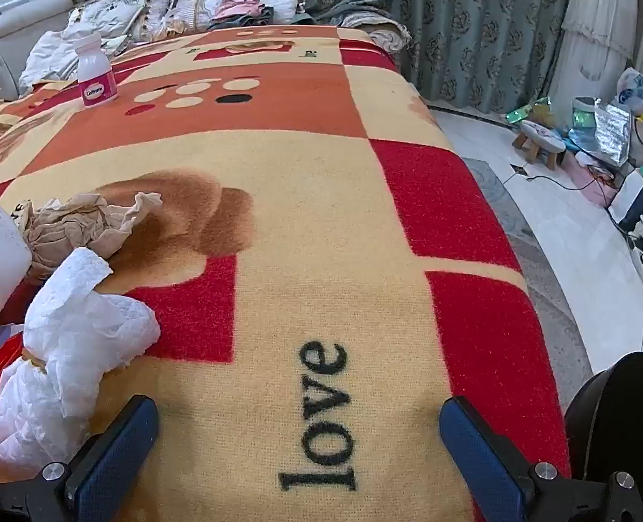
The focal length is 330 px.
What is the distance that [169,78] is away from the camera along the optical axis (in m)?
0.373

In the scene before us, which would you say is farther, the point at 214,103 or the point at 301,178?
the point at 214,103

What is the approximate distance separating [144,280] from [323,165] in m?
0.127

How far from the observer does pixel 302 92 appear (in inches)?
12.06

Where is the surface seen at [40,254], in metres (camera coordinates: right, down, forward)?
(-0.135, -0.009, 0.119)

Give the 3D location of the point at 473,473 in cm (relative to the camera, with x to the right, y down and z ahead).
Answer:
(4.6, 5.9, 7.4)

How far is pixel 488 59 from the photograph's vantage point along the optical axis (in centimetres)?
157.3

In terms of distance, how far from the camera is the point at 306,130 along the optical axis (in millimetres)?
241

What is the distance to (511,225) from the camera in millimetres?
988

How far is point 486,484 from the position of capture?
0.218ft

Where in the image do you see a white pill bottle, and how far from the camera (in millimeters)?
[94,71], 302 millimeters

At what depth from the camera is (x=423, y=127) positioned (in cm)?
26.6

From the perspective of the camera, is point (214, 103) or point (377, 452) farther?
point (214, 103)

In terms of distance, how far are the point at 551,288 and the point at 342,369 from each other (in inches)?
38.33

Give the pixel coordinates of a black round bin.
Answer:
(636, 419)

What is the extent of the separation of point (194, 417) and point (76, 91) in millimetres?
638

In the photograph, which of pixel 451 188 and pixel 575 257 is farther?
pixel 575 257

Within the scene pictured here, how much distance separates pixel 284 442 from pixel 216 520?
0.035 metres

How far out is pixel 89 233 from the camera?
12.8 centimetres
